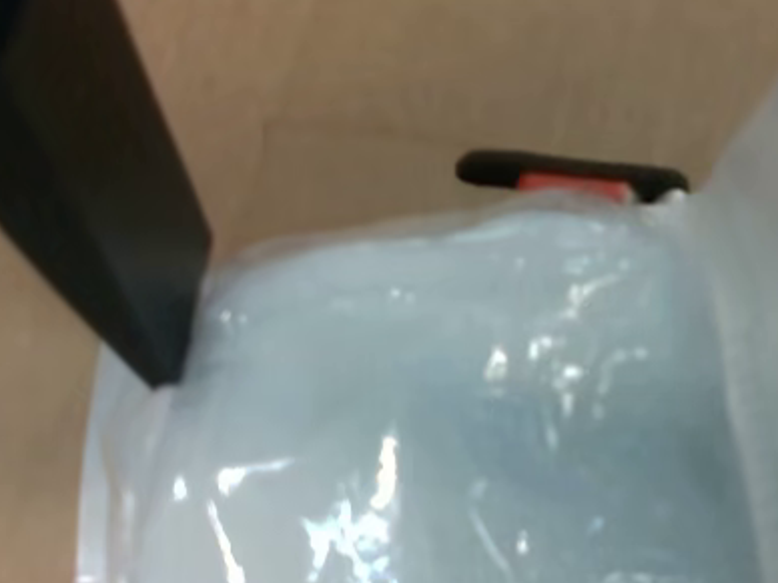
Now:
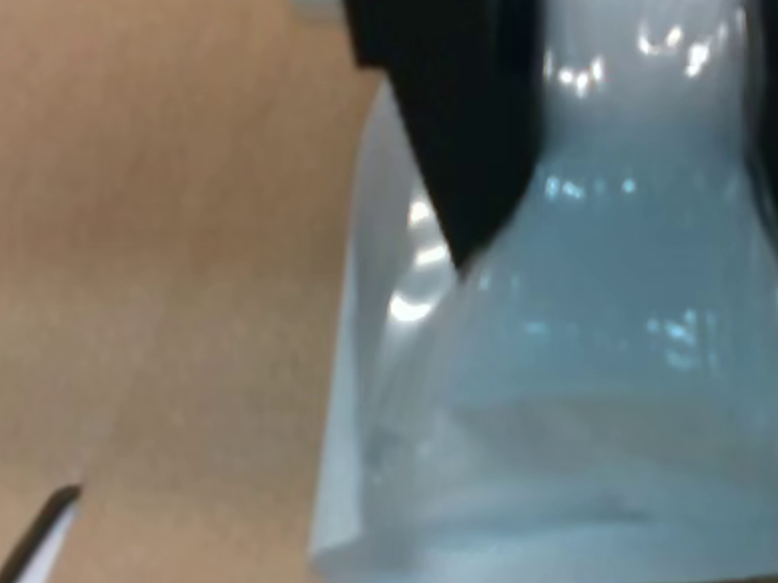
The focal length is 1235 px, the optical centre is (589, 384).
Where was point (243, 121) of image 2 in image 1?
hidden
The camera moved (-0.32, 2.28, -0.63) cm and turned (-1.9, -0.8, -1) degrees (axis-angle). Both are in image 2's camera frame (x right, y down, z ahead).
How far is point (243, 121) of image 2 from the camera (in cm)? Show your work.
In image 1: hidden, so can't triangulate
Depth ≈ 14.5 cm
